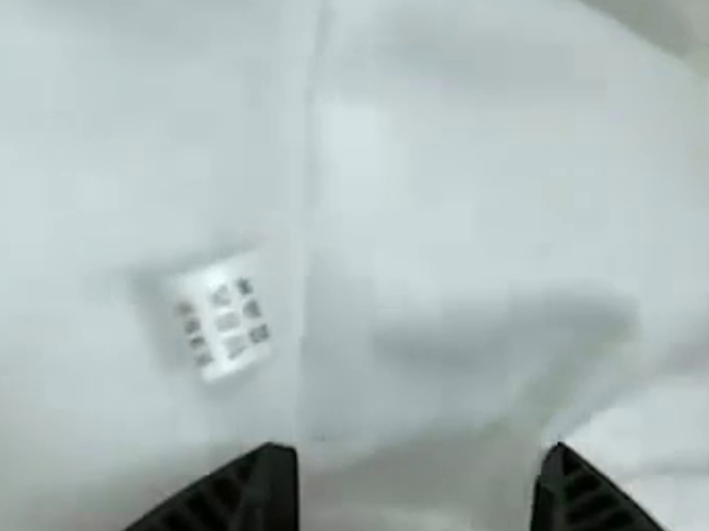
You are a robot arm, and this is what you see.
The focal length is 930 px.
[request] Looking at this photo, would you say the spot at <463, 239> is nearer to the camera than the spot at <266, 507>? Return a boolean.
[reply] False
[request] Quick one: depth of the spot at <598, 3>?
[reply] 16.1 cm.
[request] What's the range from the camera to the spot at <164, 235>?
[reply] 14.1 cm.
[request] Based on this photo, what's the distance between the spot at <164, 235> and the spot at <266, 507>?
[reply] 4.4 cm.
